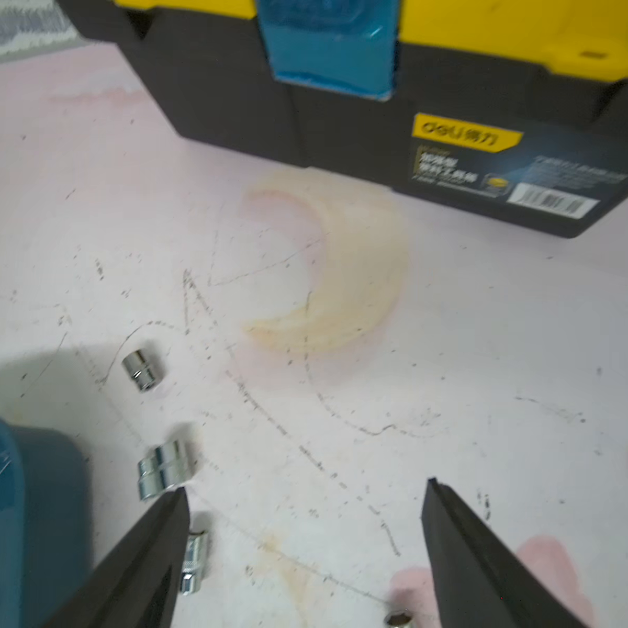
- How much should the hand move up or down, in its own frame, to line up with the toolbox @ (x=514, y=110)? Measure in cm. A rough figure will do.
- 9 centimetres up
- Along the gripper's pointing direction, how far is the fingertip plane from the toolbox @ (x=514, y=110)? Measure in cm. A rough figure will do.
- ~12 centimetres
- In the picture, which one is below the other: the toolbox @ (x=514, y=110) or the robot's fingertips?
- the robot's fingertips
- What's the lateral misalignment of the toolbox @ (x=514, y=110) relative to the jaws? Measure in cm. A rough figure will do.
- 10 centimetres to the right
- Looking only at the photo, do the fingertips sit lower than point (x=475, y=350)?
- yes
